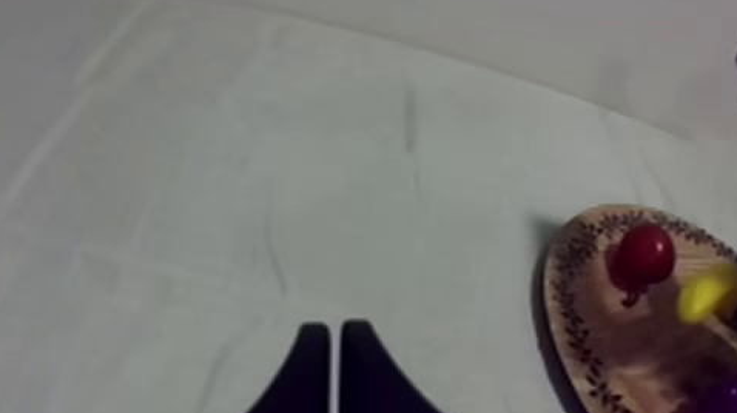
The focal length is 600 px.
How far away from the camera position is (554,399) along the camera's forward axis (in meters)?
0.343

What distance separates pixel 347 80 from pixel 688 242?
35.5 cm

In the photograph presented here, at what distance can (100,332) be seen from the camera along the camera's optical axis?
0.302 meters

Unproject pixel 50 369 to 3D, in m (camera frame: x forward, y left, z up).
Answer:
(0.277, 0.169, -0.086)

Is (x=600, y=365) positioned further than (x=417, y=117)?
No

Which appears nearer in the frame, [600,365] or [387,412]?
[387,412]

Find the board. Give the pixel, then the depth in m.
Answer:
[572,347], 0.359 m

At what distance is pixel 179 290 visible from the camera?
334 millimetres

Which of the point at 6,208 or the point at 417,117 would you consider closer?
the point at 6,208

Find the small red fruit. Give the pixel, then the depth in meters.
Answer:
(642, 256), 0.390 meters

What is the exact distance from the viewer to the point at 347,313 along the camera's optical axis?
0.355m

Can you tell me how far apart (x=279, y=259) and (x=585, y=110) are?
439 mm

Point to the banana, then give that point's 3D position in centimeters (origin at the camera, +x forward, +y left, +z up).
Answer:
(711, 290), at (34.5, -22.8, -5.2)

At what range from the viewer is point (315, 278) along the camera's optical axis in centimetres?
37.1

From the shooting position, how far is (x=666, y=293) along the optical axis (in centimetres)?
42.9

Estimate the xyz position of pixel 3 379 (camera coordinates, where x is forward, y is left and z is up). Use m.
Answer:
(0.263, 0.193, -0.091)

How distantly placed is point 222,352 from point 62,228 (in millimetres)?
134

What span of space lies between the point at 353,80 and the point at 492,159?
14.8 centimetres

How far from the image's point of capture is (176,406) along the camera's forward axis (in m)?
0.287

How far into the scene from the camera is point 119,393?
28.1 centimetres
